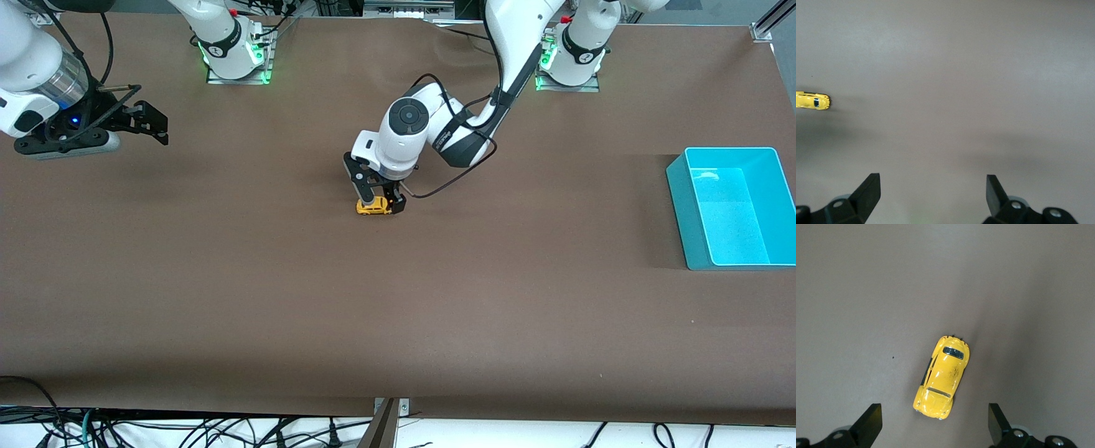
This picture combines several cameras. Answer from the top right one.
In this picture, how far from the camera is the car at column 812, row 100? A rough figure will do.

52 centimeters

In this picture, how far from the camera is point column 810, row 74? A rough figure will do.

53 centimeters

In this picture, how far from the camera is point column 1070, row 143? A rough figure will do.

55 centimeters

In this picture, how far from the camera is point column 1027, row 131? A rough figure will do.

55 centimeters

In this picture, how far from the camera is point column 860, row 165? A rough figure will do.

58 centimeters

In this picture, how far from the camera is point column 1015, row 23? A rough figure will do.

49 centimeters

